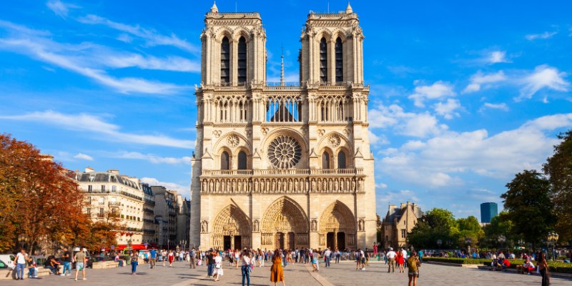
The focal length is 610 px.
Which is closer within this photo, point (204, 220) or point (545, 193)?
point (545, 193)

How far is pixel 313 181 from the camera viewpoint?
186 ft

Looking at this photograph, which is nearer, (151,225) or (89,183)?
(89,183)

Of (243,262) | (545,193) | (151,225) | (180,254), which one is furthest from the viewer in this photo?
(151,225)

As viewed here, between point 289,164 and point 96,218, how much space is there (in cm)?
1870

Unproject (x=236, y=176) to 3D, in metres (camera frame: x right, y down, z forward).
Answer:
(-4.64, 3.17, 56.66)

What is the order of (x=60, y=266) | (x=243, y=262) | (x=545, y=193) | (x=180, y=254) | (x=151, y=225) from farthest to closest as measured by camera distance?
(x=151, y=225)
(x=180, y=254)
(x=545, y=193)
(x=60, y=266)
(x=243, y=262)

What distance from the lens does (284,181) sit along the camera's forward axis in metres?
56.8

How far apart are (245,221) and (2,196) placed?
28.0 meters

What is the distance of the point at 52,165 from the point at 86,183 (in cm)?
2311

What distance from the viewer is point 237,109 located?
193 ft

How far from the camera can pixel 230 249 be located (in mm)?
56312

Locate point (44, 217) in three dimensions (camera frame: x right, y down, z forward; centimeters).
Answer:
(-1412, 437, 3553)

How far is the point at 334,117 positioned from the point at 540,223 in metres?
23.3

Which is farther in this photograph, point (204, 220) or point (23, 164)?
point (204, 220)

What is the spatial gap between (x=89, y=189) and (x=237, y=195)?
14.9 meters

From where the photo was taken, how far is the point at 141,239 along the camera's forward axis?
66.9m

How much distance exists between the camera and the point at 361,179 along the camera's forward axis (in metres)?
56.5

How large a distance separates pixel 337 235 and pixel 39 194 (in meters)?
29.4

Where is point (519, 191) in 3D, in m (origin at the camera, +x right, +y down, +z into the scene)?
(16.55, 3.42, 43.03)

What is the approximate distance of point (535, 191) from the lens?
138 feet

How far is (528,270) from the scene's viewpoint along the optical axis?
96.3ft

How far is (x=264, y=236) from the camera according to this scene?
2229 inches
